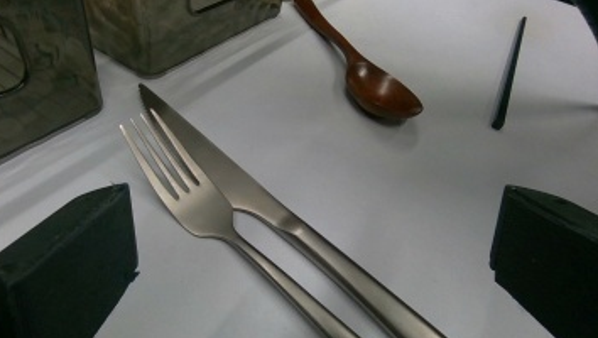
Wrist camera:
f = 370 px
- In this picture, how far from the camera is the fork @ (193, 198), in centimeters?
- Approximately 16.6cm.
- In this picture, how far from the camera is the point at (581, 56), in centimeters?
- Approximately 37.7cm.
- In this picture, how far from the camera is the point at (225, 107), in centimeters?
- Approximately 21.8cm.
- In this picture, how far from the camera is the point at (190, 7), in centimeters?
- Approximately 21.6cm.
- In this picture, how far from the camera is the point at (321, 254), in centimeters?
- Approximately 15.9cm.
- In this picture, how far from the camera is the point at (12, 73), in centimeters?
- Approximately 14.5cm.
